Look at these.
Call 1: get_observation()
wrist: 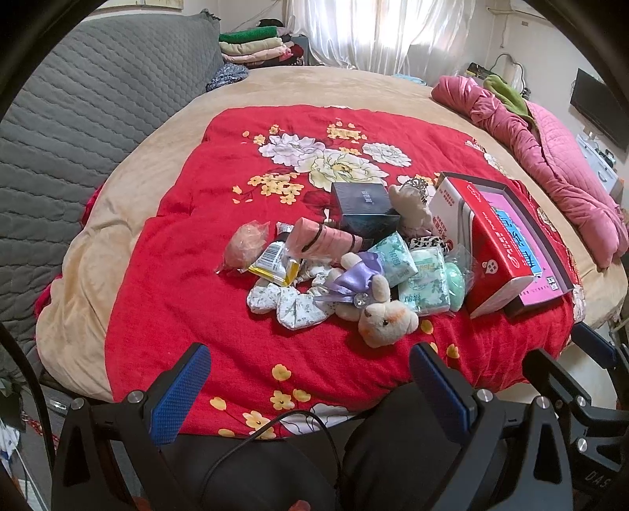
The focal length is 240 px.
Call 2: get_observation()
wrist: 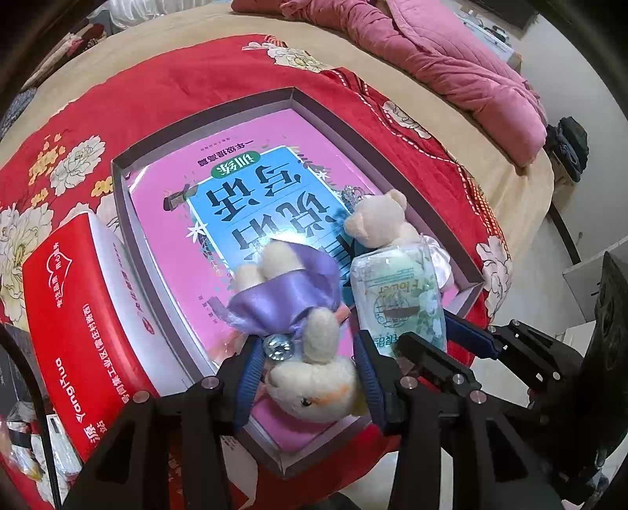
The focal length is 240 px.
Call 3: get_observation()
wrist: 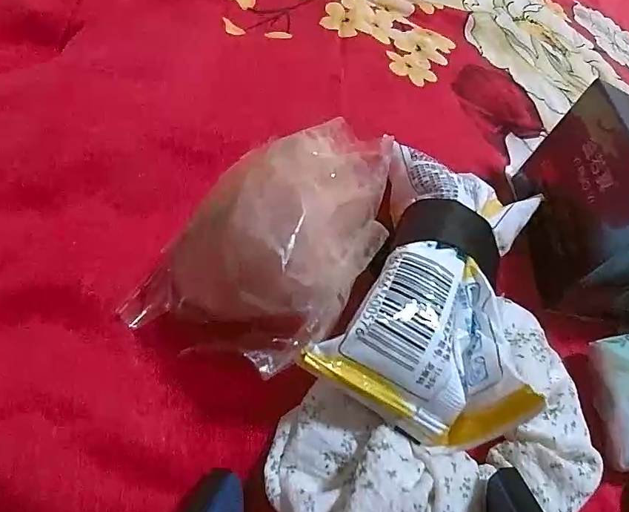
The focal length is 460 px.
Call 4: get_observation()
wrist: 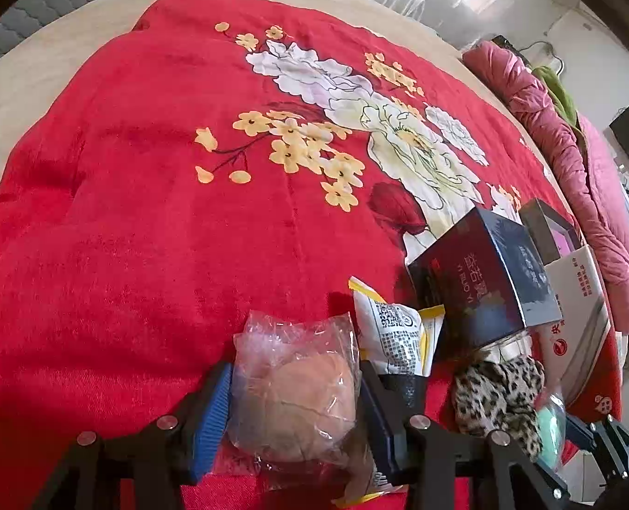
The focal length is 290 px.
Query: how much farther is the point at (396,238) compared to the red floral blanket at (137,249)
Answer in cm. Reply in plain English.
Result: My estimate is 8 centimeters.
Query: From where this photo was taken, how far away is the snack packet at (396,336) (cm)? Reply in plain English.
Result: Roughly 12 centimeters from the viewpoint.
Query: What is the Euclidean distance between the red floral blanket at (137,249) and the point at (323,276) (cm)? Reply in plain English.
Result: approx 9 centimeters
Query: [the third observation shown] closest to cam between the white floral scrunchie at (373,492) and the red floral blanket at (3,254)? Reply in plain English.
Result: Pretty sure it's the white floral scrunchie.
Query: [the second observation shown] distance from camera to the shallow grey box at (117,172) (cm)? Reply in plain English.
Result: 16 centimeters from the camera.
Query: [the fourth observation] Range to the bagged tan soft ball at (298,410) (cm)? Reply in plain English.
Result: It's roughly 8 centimeters from the lens.
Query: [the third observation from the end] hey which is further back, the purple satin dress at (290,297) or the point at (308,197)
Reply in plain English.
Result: Farther: the point at (308,197)
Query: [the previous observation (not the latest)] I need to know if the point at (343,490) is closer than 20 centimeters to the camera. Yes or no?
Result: yes
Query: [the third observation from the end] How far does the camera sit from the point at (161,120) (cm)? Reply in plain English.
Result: About 22 centimeters from the camera.
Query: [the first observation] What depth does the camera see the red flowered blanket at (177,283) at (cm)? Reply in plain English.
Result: Roughly 27 centimeters from the viewpoint.
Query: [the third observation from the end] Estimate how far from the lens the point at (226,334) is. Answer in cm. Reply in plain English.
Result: About 16 centimeters.
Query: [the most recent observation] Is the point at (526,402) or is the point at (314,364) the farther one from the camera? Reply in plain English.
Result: The point at (526,402) is the farther one.
